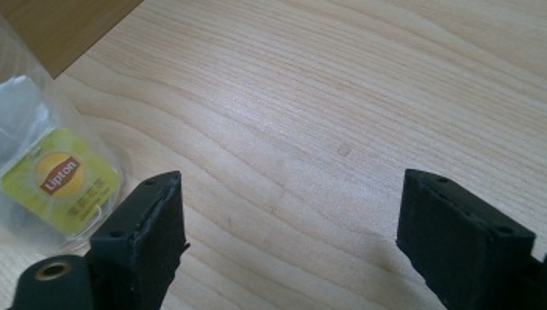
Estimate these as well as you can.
### Camera distance of the Lipton tea bag at (60, 180)?
[1] 6.0 centimetres
[2] 40.7 centimetres
[3] 11.4 centimetres
[4] 21.5 centimetres
[3] 11.4 centimetres

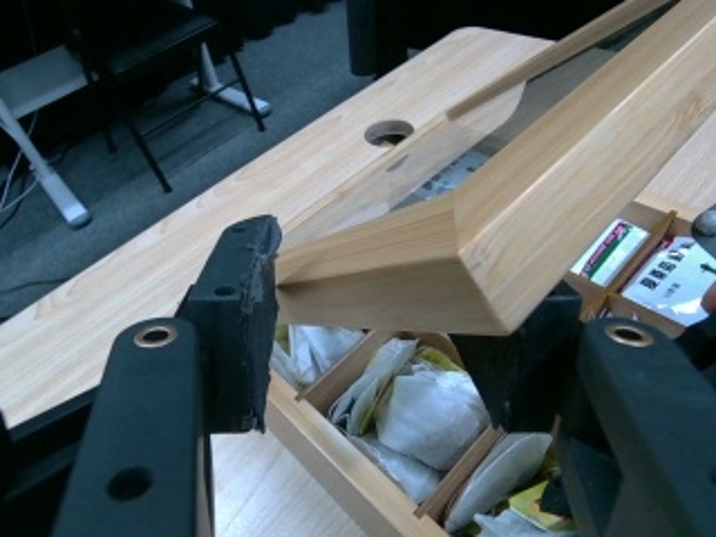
### Camera distance of the box lid at (571, 191)?
[1] 14.2 centimetres
[2] 7.7 centimetres
[2] 7.7 centimetres

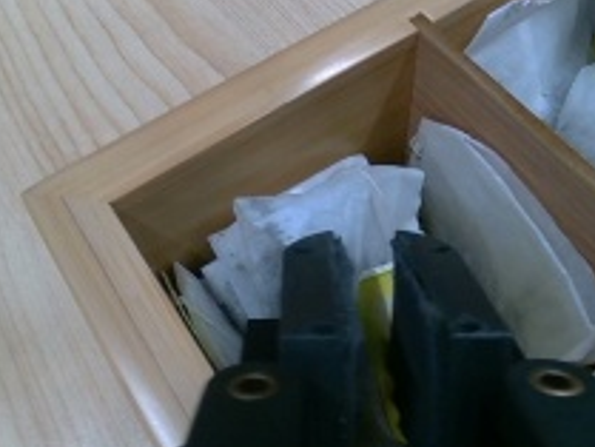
### Camera distance of the surface at (29, 32)?
[1] 23.5 centimetres
[2] 39.0 centimetres
[3] 14.1 centimetres
[1] 23.5 centimetres

